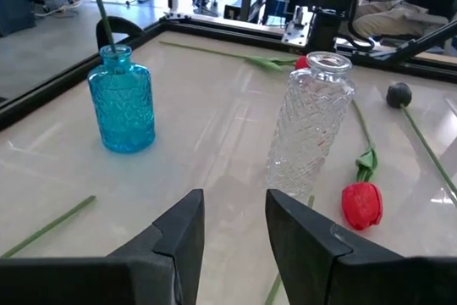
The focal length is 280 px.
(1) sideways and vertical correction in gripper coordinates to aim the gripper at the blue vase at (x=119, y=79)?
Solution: It's 10.0 cm left and 3.4 cm up in the gripper's frame.
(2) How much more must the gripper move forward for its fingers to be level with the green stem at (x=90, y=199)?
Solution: It's 13.4 cm.
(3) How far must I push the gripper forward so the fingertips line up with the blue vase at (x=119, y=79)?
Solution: 18.4 cm from the fingertips.
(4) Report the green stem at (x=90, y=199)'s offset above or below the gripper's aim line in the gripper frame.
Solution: Move 7.4 cm down.
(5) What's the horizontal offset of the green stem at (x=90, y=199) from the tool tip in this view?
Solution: Approximately 12.5 cm left.
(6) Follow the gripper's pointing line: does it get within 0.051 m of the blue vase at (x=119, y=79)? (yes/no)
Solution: no
